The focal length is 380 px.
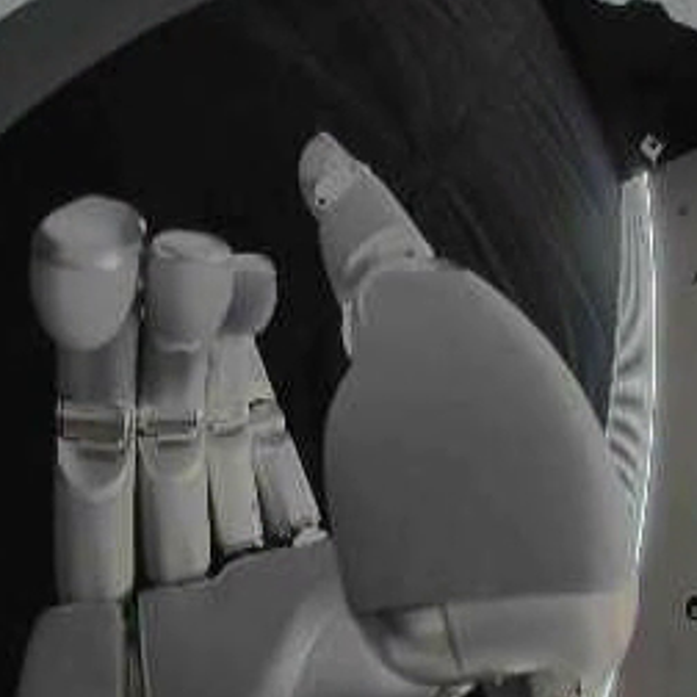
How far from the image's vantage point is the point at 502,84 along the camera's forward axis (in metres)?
1.272

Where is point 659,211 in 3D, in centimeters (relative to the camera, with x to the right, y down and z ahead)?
(206.2, -68.8, 190.6)

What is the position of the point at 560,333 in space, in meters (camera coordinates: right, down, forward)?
(0.713, -0.035, 1.147)

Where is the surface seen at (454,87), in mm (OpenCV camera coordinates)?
(346, -660, 1046)

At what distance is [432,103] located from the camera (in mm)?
955

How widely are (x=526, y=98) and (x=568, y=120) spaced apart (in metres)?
0.536

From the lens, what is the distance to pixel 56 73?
0.719ft

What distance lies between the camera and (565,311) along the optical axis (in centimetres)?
120.6

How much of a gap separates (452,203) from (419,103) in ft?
0.796

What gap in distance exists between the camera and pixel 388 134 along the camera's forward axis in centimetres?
82.3

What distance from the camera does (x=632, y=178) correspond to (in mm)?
2316

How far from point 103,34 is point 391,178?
0.649 m

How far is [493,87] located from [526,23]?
0.968m

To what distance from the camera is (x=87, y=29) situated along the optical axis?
0.702ft

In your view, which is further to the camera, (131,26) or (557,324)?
(557,324)

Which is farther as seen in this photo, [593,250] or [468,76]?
[593,250]

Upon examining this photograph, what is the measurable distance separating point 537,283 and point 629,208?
1800mm

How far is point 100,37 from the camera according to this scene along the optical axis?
0.776 ft

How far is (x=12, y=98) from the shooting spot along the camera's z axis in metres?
0.190

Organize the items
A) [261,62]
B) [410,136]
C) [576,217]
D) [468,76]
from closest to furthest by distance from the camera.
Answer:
[261,62] < [410,136] < [468,76] < [576,217]

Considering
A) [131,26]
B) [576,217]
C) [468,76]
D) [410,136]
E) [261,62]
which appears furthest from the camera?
[576,217]

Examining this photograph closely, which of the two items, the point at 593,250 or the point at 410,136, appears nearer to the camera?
the point at 410,136

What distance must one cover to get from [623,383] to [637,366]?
0.105 m
